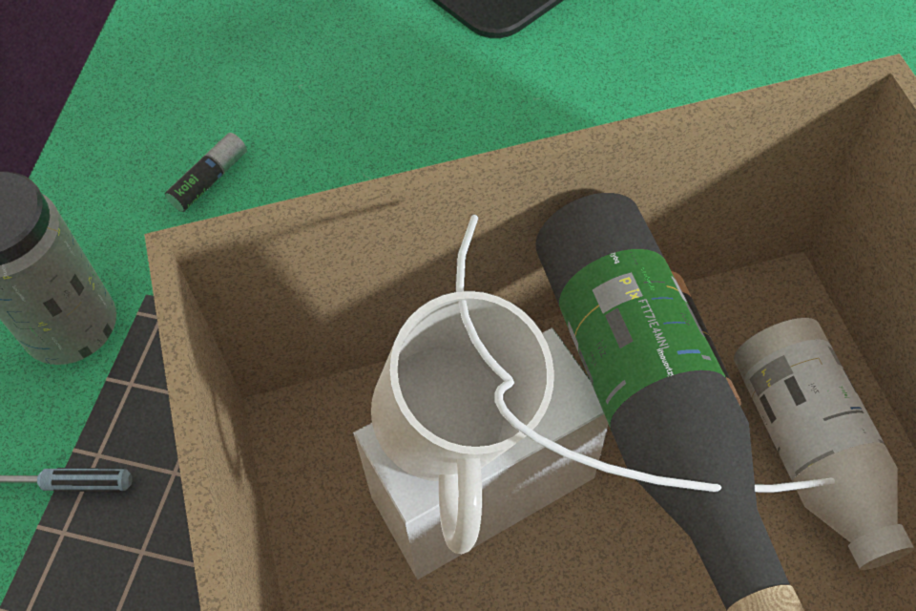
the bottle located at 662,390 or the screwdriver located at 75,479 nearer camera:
The bottle.
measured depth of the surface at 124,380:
63.4 centimetres.
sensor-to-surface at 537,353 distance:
42.8 centimetres.
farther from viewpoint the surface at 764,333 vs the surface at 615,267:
The surface at 764,333.
